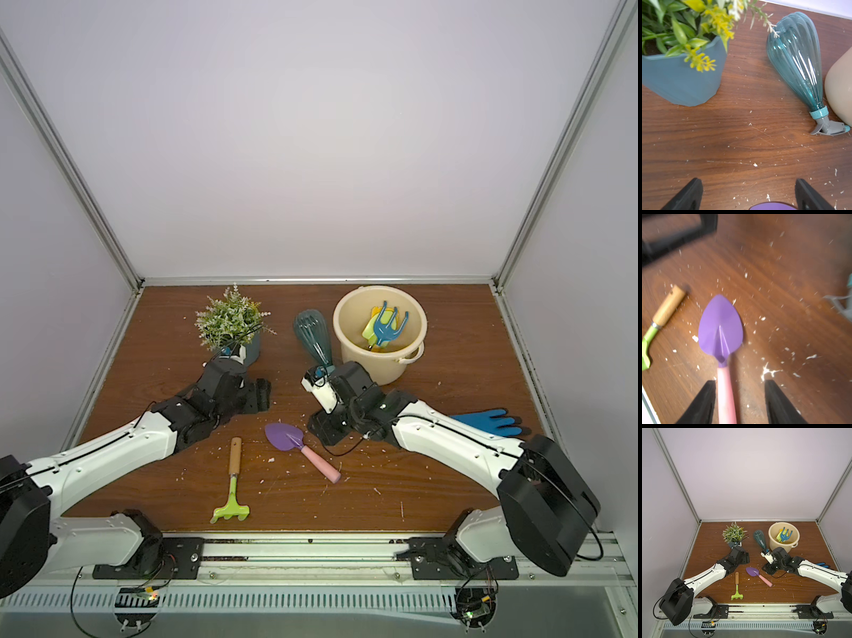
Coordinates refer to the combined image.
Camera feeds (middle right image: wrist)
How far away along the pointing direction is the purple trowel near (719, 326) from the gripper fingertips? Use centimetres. Projected onto the approach axis, the distance from the fingertips to the purple trowel near (719, 326) comes to 12.1 cm.
